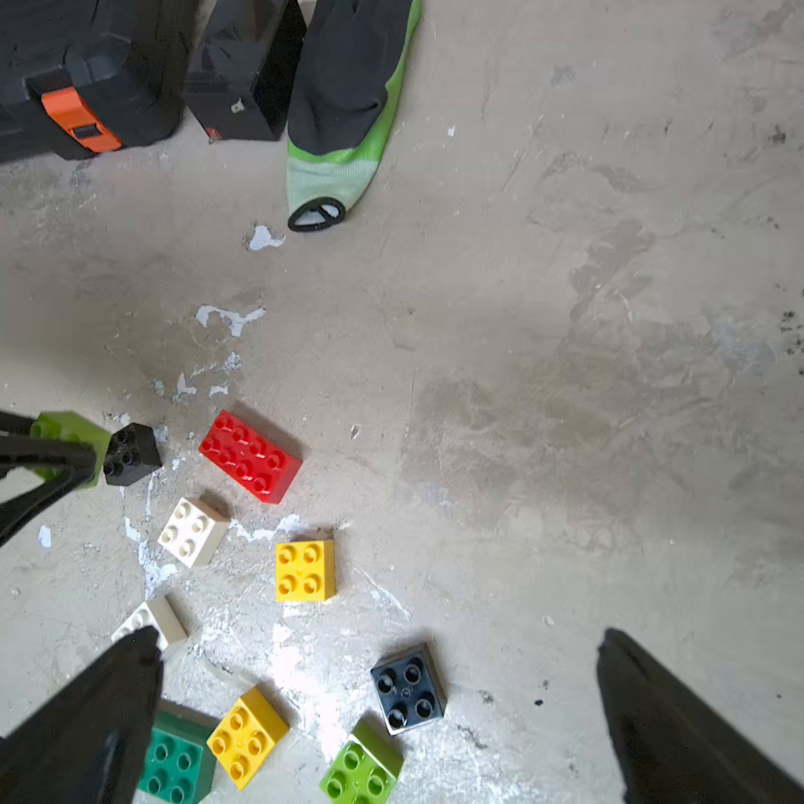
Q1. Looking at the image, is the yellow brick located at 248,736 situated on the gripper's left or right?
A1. left

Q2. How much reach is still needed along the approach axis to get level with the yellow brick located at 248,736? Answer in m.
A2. around 0.089 m

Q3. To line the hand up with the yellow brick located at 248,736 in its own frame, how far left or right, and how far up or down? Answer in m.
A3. 0.070 m to the left and 0.190 m down

